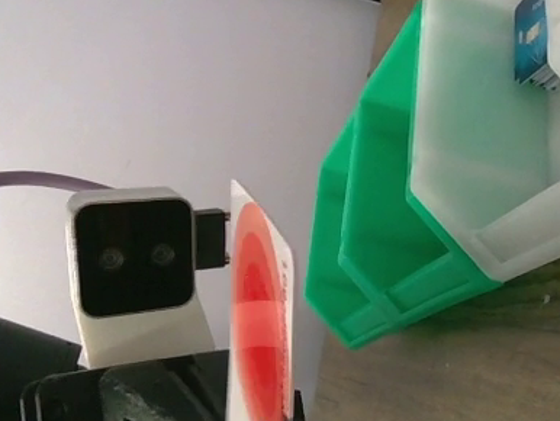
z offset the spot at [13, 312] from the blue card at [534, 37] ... 40.8cm.
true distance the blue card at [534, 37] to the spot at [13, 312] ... 67.3cm.
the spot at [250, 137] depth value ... 81.9cm.
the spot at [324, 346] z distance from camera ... 70.8cm.
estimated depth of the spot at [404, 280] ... 37.3cm.
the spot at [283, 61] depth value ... 84.8cm.
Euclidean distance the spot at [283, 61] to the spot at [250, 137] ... 12.6cm.
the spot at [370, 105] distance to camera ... 45.1cm.
